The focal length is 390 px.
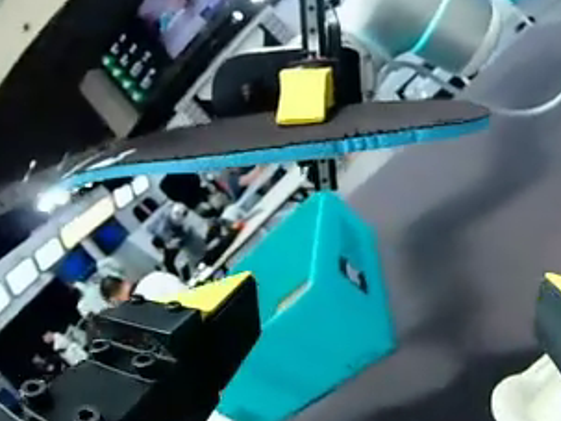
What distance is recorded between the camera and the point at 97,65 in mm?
6133

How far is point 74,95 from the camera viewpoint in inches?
250.28

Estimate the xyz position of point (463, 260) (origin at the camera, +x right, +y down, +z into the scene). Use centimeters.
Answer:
(23.1, 7.2, 46.7)

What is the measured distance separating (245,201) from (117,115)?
14.308 feet

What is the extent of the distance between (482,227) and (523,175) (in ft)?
0.316

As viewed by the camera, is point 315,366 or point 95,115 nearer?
point 315,366

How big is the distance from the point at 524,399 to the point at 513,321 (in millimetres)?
193

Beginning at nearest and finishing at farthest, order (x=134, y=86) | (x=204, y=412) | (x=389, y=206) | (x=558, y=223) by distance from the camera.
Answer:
(x=204, y=412)
(x=558, y=223)
(x=389, y=206)
(x=134, y=86)

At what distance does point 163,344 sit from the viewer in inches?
2.83

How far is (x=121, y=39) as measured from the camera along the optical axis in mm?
6032

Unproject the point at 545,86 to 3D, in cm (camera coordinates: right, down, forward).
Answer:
(46.5, -21.2, 55.4)

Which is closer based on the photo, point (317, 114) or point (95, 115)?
point (317, 114)

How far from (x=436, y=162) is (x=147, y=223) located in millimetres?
6238

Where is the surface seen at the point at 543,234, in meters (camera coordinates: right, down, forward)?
(0.285, 0.038, 0.365)

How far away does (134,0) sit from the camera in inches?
217.39

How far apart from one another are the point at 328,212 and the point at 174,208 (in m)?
6.023

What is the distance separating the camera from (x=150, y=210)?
667.3 cm

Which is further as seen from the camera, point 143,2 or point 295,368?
point 143,2

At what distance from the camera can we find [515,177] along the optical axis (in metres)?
0.480

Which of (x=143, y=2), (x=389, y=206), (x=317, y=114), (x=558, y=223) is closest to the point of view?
(x=317, y=114)

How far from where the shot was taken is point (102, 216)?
6500 mm

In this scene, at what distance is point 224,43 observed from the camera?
6.005m
